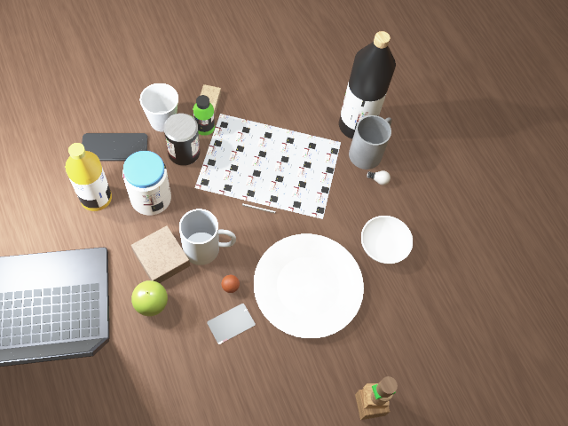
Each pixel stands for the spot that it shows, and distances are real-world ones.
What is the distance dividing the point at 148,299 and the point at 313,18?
881mm

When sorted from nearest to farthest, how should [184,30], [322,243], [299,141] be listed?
[322,243] → [299,141] → [184,30]

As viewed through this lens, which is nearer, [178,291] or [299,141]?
[178,291]

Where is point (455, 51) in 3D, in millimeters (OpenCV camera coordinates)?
(448, -420, 1711)

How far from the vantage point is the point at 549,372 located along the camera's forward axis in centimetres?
135.0

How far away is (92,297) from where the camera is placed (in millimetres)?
1341

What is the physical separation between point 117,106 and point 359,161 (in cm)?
59.1

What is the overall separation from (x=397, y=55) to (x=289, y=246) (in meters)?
0.617

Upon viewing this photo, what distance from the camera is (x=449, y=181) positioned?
5.039 feet

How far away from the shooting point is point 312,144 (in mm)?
1556

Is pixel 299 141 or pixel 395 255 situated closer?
pixel 395 255

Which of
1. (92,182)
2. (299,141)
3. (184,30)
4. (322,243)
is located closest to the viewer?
(92,182)

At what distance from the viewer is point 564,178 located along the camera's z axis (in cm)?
156.1

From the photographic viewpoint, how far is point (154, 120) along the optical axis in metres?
1.488

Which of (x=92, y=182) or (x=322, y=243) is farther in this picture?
(x=322, y=243)

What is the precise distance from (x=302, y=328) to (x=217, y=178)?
0.398m

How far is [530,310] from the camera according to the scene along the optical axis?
1.407 m

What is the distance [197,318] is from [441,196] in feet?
2.039

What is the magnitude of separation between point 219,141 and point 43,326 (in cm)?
56.4

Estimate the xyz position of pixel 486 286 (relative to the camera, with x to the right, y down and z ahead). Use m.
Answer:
(0.441, 0.159, 1.425)

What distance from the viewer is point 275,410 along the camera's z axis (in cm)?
128.0

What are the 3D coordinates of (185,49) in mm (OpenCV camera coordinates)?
(-250, -413, 1655)

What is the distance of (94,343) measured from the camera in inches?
48.69
